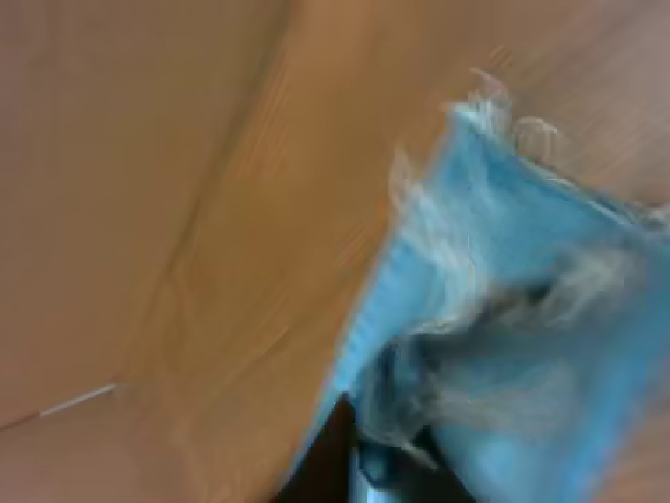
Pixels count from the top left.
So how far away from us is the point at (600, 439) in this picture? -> 18.0 cm
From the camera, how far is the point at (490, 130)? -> 20.1 cm
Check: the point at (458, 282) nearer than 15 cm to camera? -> No
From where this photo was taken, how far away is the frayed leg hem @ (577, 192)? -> 17.4 cm
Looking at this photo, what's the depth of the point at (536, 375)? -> 19.7 cm
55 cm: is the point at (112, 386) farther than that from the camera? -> Yes
